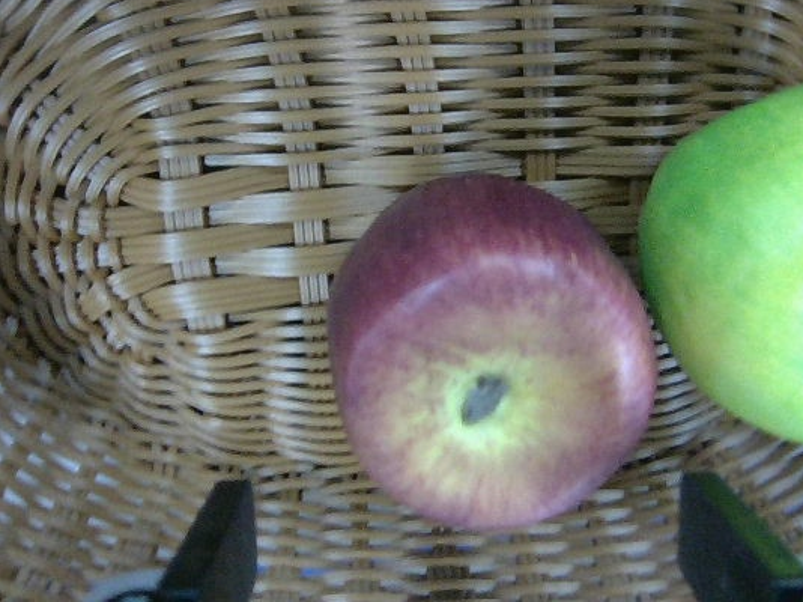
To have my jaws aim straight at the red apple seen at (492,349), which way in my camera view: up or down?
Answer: Up.
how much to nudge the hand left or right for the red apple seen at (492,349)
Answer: 0.005 m to the right.
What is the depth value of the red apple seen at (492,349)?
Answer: 0.139 m.
